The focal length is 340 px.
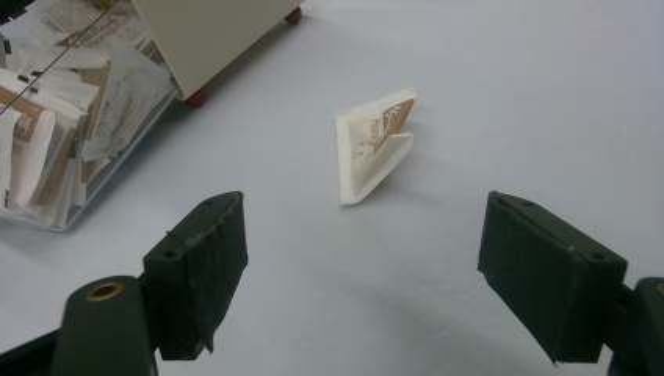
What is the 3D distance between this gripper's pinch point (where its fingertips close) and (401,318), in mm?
52

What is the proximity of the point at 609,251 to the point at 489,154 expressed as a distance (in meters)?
0.121

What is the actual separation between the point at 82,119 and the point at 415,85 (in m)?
0.194

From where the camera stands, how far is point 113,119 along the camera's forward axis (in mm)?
185

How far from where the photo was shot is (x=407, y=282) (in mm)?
143

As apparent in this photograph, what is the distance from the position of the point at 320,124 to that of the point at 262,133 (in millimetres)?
37

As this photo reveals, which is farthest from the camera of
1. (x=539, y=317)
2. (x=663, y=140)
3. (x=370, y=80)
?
(x=370, y=80)

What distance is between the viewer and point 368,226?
6.37 inches

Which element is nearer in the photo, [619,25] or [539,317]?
[539,317]

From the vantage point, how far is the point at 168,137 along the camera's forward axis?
0.225m

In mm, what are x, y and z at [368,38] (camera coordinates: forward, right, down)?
(267, 30, -119)

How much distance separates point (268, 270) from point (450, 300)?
7.9 cm

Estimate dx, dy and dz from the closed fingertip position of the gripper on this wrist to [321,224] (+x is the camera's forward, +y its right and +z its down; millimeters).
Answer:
(54, -13, 9)

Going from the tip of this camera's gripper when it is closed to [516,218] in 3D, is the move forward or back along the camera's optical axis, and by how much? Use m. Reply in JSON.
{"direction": "back", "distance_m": 0.030}

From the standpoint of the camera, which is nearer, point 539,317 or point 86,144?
point 539,317

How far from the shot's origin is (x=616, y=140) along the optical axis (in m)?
0.174

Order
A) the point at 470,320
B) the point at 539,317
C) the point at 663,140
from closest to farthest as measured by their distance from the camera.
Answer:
the point at 539,317 → the point at 470,320 → the point at 663,140

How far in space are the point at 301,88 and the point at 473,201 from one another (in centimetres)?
14.0

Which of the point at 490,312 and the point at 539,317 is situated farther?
the point at 490,312

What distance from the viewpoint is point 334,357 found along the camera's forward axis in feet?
0.423

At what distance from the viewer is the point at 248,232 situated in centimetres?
16.9

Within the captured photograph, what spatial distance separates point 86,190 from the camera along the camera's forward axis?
186 millimetres

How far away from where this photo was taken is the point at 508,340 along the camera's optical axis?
125mm

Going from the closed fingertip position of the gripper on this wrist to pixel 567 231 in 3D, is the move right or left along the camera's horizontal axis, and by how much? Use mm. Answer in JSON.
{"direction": "right", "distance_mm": 43}

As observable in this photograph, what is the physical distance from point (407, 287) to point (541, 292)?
7.1 cm

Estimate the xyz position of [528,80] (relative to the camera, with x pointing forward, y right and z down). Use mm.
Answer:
(212, 124, -68)

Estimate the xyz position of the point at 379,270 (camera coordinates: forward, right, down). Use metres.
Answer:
(0.148, 0.021, 0.035)
